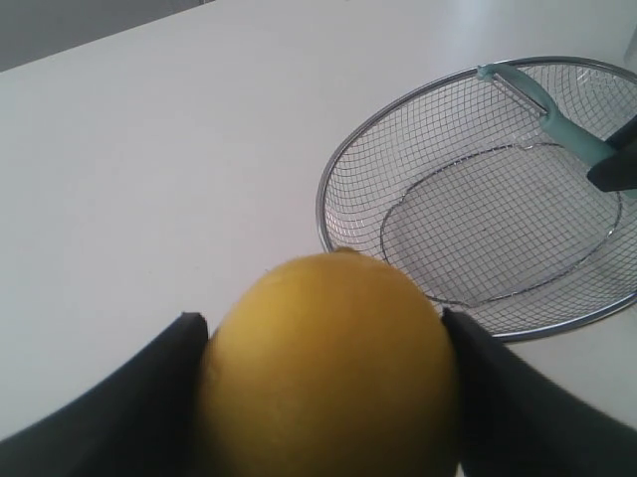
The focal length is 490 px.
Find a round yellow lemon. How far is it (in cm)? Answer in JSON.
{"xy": [330, 380], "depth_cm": 8.5}
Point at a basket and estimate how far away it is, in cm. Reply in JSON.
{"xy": [450, 188], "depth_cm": 42.2}
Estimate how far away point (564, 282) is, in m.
0.37
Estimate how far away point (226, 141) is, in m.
0.48
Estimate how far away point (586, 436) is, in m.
0.07
